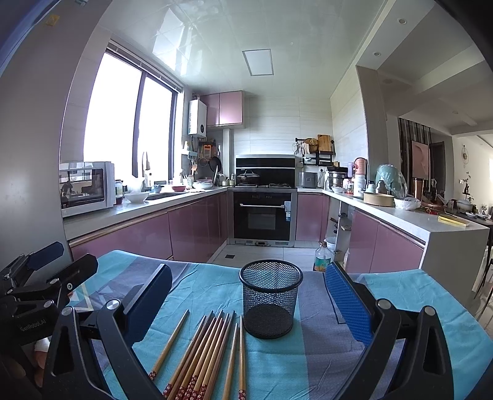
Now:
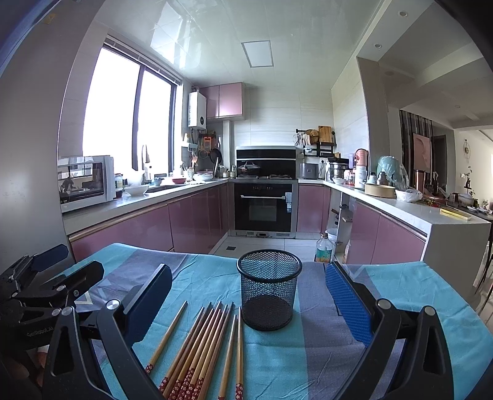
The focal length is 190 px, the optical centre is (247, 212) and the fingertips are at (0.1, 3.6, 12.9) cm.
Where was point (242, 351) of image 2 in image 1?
[244, 358]
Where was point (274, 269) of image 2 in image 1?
[275, 279]
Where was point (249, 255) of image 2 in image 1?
[250, 266]
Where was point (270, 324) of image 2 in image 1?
[271, 332]
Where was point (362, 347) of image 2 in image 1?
[361, 351]
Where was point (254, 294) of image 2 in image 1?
[255, 303]
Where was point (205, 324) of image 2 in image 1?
[208, 333]
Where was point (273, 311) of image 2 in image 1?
[274, 320]
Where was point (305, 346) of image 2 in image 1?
[306, 353]
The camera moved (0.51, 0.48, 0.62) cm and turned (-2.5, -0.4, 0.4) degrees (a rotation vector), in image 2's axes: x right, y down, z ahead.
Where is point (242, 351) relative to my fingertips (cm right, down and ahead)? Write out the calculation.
Same point in image 1: (244, 358)
Lens distortion: too large to triangulate
Estimated depth ~ 19.7 cm
Right of the camera ~ -0.7 cm
Down from the camera ~ 17.9 cm
From the fingertips = (right, down, depth) - fingertips = (-0.7, 17.9, 19.7) - (0.1, 3.6, 12.9) = (-0.8, 14.3, 6.8) cm
Would closing now pinch that exact spot? no
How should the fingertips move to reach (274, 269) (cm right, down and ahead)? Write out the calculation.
Same point in image 1: (275, 279)
Lens distortion: small
Corrected for the turn = (275, 279) rotated by (2.5, 0.4, -0.4) degrees = (276, 270)
Shift in x = 276 - 274 = 2 px, too small to triangulate
Estimated depth ~ 27.2 cm
Right of the camera ~ 3.9 cm
Down from the camera ~ 8.4 cm
From the fingertips = (right, down, depth) - fingertips = (3.9, 8.4, 27.2) - (0.1, 3.6, 12.9) = (3.8, 4.8, 14.3) cm
Would closing now pinch that exact spot? no
